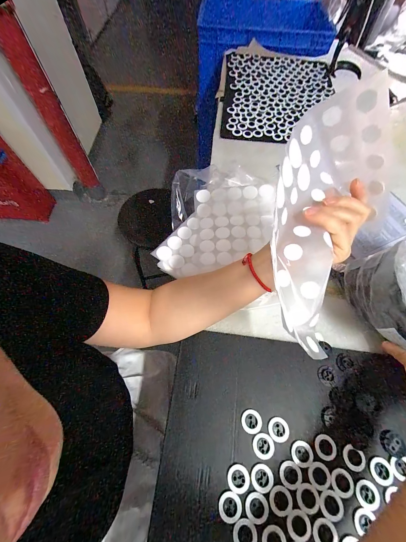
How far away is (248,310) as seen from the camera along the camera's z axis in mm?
359

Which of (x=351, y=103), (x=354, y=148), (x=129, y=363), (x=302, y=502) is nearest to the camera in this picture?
(x=351, y=103)

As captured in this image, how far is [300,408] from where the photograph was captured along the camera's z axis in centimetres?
30.6

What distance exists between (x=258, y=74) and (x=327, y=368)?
0.90 metres

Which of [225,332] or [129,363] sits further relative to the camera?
[129,363]

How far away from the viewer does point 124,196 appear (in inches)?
16.34

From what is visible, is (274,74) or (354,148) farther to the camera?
(274,74)

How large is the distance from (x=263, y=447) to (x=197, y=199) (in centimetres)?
42.8

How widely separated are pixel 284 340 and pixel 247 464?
7.02 inches

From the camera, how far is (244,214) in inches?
16.93

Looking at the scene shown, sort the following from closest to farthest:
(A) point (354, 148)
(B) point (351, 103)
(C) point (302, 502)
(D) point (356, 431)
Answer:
1. (B) point (351, 103)
2. (A) point (354, 148)
3. (C) point (302, 502)
4. (D) point (356, 431)

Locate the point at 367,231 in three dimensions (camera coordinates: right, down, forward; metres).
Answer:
(0.359, -0.085, 0.454)

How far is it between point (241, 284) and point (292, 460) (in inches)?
9.67

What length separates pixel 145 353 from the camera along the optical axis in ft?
1.76

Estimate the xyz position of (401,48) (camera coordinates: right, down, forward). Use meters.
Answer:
(0.807, -0.906, 0.848)

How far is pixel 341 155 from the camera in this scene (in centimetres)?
24.6

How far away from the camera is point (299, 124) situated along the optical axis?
0.23 m

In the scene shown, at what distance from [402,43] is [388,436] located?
139.8 centimetres

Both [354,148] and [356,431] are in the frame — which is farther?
[356,431]

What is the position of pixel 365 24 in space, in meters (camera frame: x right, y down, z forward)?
(0.613, -0.929, 0.783)

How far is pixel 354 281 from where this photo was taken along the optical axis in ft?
1.19

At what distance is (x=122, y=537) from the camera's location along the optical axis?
15.54 inches

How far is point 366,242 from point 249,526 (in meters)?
0.52
